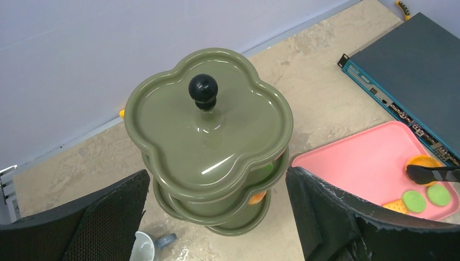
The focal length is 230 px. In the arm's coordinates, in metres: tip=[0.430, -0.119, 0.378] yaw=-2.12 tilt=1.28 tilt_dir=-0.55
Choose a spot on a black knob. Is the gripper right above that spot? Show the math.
Black knob: at (203, 84)
Where the gripper would land: (229, 215)
Offset right in the picture ≈ -0.022 m
Offset up in the picture ≈ 0.099 m
Picture right, in the arm's axes = (cos(yaw), sin(yaw)) = (cos(-2.12), sin(-2.12)) = (-0.522, -0.853)
Picture up, in the arm's axes = (-sin(yaw), cos(yaw)) = (0.853, -0.522)
Move = offset right × picture right + offset up × picture up = -0.022 × (-0.522, -0.853) + 0.099 × (0.853, -0.522) = (0.096, -0.033) m
Goal = tip + move = (0.430, -0.119) + (0.096, -0.033) = (0.526, -0.152) m
Length of the move = √(0.096² + (-0.033)²) = 0.102 m
Lined up (within 0.02 m)? 0.102 ≥ 0.02, so no
